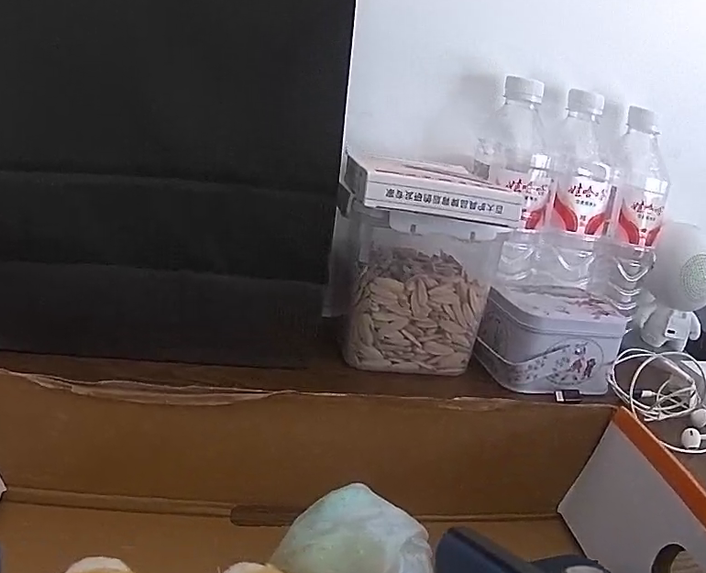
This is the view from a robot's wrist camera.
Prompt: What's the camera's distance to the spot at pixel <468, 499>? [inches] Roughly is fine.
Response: 13in.

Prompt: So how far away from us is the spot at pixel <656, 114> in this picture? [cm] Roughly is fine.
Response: 56cm.

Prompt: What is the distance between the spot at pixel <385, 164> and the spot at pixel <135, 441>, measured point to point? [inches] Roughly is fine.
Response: 10in.

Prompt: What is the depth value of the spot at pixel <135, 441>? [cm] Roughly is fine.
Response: 28cm.

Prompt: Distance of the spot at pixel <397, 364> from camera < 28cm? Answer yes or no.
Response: No.

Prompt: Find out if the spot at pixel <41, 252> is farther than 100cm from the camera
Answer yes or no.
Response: No.

